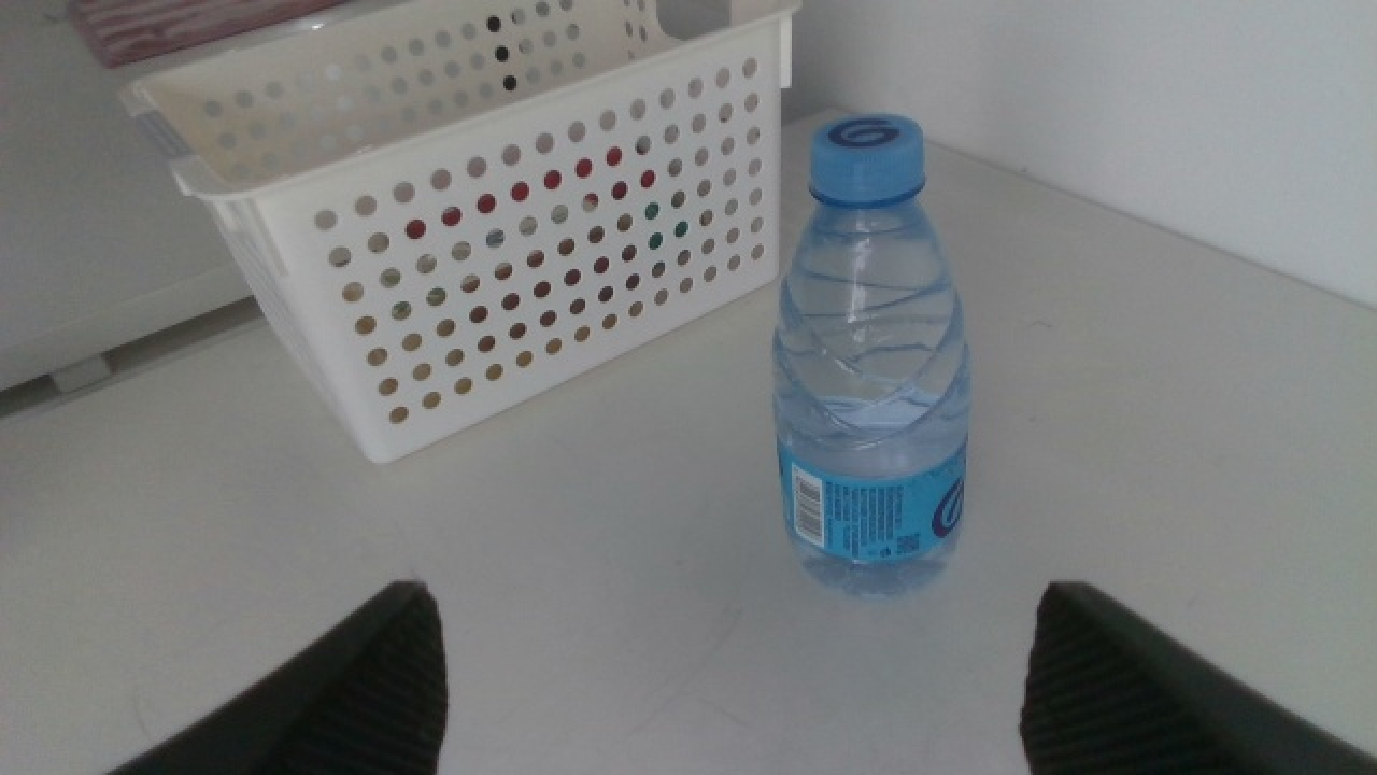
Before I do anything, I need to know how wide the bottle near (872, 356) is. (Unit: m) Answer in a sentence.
A gripper closing on the bottle near (872, 356) needs an opening of about 0.057 m.
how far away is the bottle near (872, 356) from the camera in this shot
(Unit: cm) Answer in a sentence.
From the viewpoint of this photo, the bottle near (872, 356) is 27.8 cm away.
